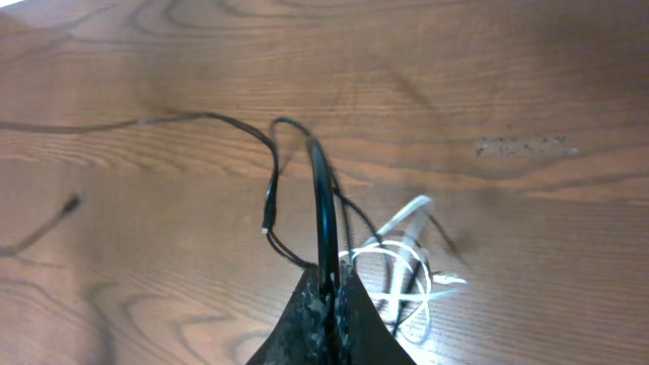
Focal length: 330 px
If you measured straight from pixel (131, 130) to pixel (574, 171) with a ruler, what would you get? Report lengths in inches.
About 23 inches.
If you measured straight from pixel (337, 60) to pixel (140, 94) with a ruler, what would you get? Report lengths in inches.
About 13 inches.
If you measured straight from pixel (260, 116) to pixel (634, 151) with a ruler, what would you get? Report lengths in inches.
About 15 inches.
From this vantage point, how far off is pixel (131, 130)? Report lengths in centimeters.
That's 53 centimeters.
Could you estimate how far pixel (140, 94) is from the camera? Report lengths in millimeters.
Around 529 millimeters.
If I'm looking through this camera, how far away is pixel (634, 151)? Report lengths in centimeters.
The depth is 27 centimeters.
